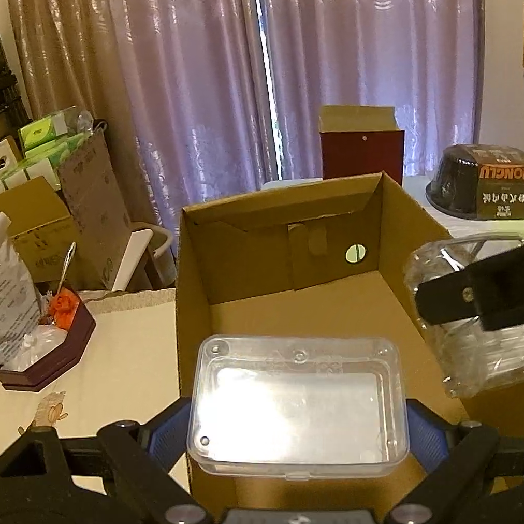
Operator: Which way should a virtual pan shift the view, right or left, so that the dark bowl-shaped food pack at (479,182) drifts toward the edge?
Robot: left
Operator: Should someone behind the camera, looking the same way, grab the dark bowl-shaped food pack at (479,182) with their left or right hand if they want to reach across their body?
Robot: left
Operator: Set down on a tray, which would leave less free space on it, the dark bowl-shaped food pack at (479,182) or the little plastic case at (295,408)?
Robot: the dark bowl-shaped food pack
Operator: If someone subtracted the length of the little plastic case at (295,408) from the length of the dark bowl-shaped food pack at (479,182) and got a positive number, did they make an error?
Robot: no
